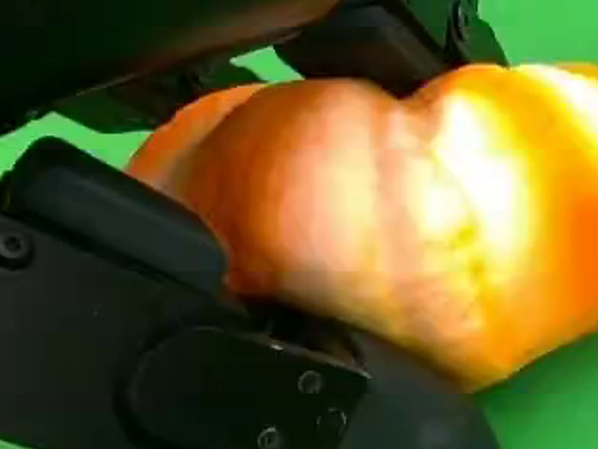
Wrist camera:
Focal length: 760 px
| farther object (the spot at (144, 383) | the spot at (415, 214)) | spot at (415, 214) |
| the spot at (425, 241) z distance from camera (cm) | 11.0 |
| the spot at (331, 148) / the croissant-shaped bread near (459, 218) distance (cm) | 2.2 |
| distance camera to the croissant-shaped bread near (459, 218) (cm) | 11.1 |
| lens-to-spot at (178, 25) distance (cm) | 7.3 |
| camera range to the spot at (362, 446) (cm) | 10.1 |
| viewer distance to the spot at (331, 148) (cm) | 11.3 |
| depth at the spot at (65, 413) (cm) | 8.8 |
